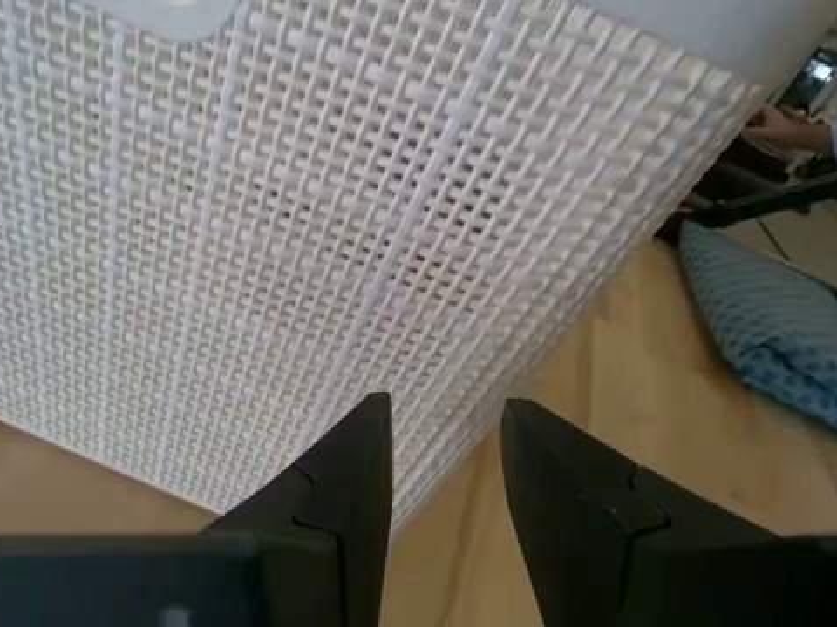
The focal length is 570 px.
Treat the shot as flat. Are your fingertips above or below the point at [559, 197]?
below
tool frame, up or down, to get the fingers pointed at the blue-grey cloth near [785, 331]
down
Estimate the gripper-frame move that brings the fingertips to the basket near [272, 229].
38 millimetres to the left, 31 millimetres up and 29 millimetres forward
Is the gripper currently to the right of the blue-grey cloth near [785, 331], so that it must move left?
nope
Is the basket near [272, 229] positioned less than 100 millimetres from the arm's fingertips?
yep
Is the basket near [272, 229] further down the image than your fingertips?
nope
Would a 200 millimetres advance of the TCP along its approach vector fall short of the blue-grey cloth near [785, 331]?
yep
